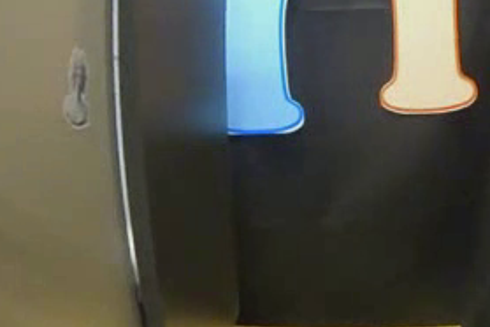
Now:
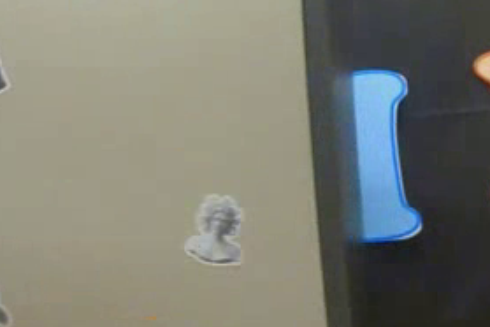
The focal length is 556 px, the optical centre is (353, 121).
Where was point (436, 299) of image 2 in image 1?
[314, 203]
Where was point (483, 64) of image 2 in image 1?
out of view
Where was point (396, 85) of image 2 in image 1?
out of view
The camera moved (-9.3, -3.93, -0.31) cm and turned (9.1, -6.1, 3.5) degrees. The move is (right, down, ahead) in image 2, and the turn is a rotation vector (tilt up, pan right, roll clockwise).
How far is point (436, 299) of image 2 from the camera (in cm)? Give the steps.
In image 1: (314, 203)
Lens distortion: too large to triangulate
Depth ≈ 87.2 cm
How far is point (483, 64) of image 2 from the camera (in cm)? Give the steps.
In image 1: out of view, so can't triangulate
Depth ≈ 92.1 cm
